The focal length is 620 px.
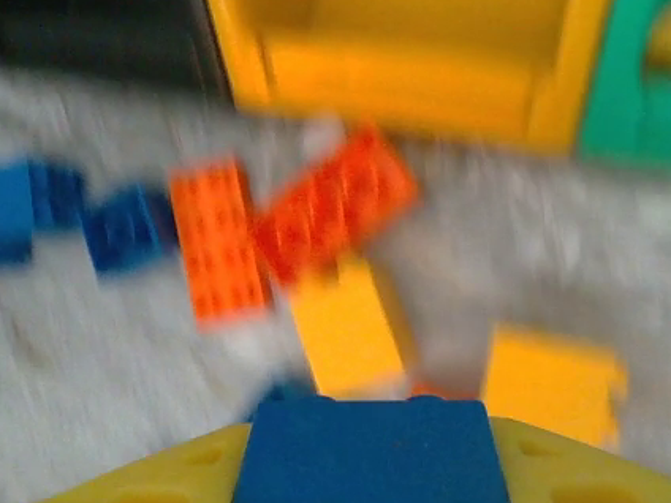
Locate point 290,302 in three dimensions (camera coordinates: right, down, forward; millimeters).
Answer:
(-16, 18, 220)

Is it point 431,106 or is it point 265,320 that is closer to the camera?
point 431,106

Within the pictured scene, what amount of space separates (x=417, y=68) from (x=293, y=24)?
0.218 ft

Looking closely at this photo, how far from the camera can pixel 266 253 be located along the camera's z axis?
23.4cm

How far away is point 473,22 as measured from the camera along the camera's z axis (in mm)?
230

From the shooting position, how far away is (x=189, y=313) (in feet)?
0.875

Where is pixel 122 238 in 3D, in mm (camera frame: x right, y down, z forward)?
(-87, -6, 256)

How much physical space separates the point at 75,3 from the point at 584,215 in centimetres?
24.4

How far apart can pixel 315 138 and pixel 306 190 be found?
3.2 centimetres

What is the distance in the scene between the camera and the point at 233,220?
249mm

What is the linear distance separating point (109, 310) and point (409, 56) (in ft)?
0.568

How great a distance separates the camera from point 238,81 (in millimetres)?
217

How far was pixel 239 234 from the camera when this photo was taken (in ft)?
0.817

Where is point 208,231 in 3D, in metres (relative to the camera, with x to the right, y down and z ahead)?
(-0.051, -0.008, 0.253)

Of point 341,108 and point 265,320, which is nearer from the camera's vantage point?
point 341,108

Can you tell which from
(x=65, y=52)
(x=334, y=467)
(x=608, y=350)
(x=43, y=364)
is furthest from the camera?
(x=43, y=364)

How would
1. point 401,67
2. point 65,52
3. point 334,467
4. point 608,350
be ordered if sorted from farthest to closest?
point 65,52
point 608,350
point 401,67
point 334,467

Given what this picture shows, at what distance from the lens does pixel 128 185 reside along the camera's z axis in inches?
9.85

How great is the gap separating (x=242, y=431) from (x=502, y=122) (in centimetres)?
14.3

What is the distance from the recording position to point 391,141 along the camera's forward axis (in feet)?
0.796

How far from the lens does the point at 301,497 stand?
67mm

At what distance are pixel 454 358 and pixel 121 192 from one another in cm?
14.7

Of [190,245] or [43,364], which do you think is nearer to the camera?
[190,245]
